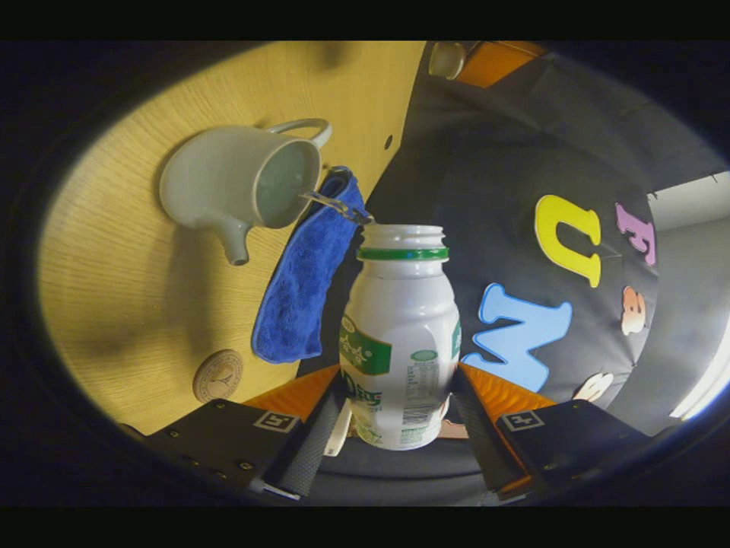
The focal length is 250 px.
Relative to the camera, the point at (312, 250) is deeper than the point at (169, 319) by 17.2 cm.
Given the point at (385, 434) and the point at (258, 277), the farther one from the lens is the point at (258, 277).
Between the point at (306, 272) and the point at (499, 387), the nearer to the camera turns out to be the point at (499, 387).
